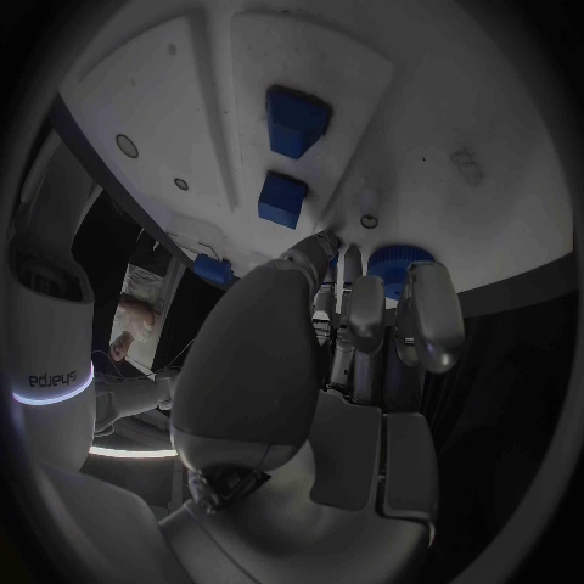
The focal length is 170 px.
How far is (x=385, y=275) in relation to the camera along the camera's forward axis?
11.1 centimetres

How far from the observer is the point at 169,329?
124.5 centimetres

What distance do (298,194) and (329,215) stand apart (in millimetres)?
33

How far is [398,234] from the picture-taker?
88 millimetres

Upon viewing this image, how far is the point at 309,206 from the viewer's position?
89mm

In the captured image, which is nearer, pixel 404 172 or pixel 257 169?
pixel 404 172

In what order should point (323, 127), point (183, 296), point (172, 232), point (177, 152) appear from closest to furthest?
1. point (323, 127)
2. point (177, 152)
3. point (172, 232)
4. point (183, 296)

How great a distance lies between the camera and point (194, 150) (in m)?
0.066

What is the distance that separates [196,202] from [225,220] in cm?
3.5

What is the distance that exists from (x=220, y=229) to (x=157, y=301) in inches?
58.18

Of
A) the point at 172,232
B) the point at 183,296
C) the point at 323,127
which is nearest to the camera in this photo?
the point at 323,127

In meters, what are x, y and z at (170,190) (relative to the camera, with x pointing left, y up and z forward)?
(0.100, 0.066, 0.100)

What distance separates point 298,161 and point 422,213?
0.067 meters

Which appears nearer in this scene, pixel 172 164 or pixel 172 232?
pixel 172 164

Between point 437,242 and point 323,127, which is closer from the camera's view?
point 323,127

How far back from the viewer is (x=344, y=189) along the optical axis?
0.079 m

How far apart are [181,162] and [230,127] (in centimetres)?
4.0

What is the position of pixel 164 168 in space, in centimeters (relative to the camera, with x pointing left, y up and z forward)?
(8.9, 6.8, 7.9)

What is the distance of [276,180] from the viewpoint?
0.074 meters

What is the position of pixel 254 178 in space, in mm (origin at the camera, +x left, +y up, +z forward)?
(21, 50, 80)

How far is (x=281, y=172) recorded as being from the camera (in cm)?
7.2

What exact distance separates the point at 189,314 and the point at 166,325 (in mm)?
273

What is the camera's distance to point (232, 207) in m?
0.114
